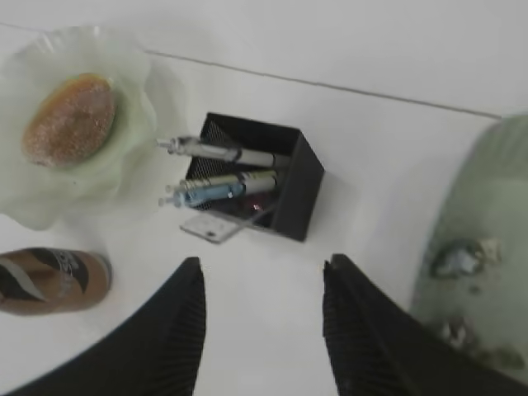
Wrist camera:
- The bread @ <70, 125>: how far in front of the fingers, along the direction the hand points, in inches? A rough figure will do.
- about 11 in
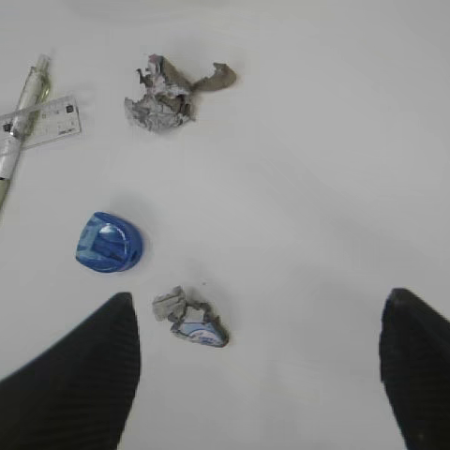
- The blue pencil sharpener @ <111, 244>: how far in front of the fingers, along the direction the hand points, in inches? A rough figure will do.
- about 7 in
